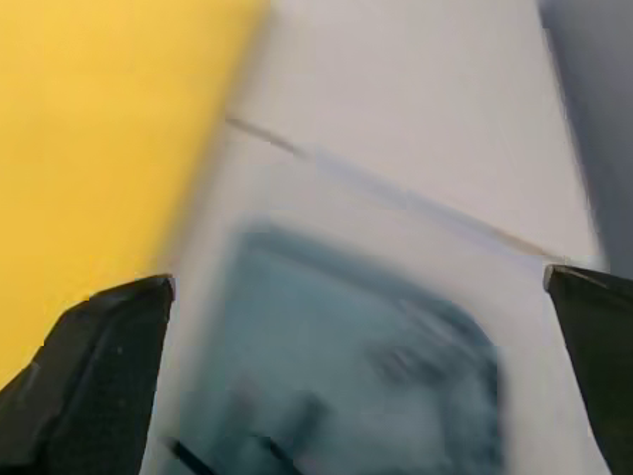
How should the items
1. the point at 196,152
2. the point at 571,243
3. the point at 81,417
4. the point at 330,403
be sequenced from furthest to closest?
the point at 571,243 → the point at 196,152 → the point at 330,403 → the point at 81,417

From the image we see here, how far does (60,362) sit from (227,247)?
0.142 m

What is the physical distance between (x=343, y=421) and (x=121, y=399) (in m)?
0.123

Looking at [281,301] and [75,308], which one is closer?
[75,308]

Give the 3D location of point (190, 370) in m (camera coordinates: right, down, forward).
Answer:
(-0.040, 0.042, 0.175)

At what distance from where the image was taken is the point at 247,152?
244 mm

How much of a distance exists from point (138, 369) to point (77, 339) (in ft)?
0.049

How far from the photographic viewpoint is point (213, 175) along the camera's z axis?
0.735ft

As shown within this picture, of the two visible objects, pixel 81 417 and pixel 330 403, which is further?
pixel 330 403

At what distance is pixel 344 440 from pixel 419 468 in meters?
0.030

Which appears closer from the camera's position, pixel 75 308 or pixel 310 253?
pixel 75 308

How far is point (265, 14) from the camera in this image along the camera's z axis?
294 mm

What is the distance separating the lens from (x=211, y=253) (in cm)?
20.5

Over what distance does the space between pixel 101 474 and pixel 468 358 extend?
0.180 meters

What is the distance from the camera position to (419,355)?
21.6 centimetres

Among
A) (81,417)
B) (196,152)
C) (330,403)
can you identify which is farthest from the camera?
(196,152)

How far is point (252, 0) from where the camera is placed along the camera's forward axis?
29.4 cm

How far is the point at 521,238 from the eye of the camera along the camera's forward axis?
32.2 centimetres

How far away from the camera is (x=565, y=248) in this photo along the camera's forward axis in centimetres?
33.7

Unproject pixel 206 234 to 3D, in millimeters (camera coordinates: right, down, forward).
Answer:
(-42, -1, 208)

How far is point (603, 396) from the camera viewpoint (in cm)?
8.4

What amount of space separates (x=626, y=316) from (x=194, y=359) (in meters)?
0.133

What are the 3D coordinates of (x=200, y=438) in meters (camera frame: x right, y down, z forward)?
(-0.034, 0.059, 0.162)
